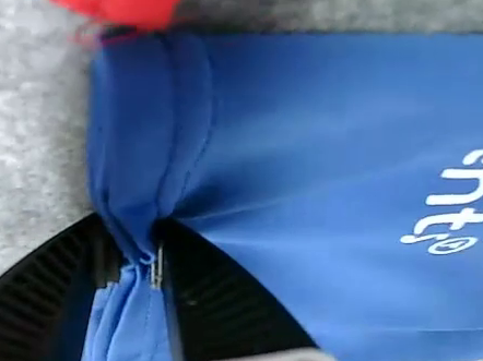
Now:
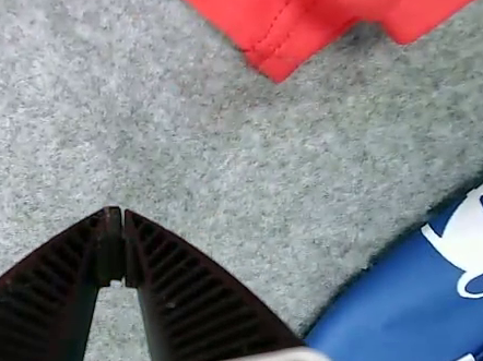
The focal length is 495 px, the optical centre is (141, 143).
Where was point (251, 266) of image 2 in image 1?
hidden
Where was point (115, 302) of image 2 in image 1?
hidden
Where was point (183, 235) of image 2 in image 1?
hidden
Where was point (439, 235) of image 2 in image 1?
out of view
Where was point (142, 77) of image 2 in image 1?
out of view
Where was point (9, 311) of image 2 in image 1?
on the gripper
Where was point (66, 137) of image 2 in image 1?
out of view
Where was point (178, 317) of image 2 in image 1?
on the gripper
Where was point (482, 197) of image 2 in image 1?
out of view
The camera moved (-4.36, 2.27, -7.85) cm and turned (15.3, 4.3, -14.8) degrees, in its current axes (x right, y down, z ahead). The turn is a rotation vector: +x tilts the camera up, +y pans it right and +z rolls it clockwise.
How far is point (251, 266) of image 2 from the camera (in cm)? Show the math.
In image 1: hidden, so can't triangulate
Depth by eye ≈ 20.5 cm
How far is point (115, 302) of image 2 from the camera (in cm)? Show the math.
In image 1: hidden, so can't triangulate
Depth by eye ≈ 21.7 cm
